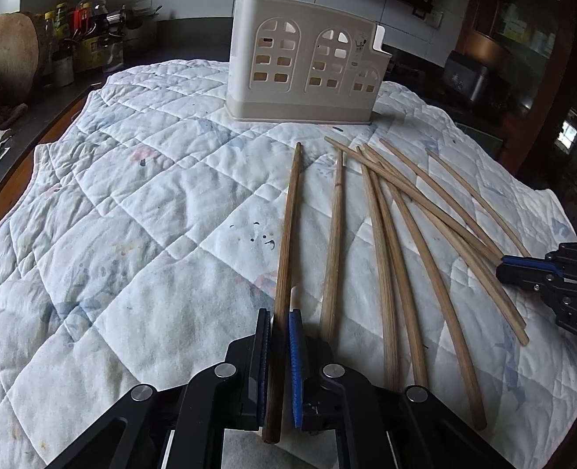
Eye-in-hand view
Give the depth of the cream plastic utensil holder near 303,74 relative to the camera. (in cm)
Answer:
About 25.1 centimeters
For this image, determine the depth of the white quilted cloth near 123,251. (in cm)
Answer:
About 13.9 centimeters
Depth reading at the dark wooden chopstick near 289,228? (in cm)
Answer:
About 16.7 centimeters
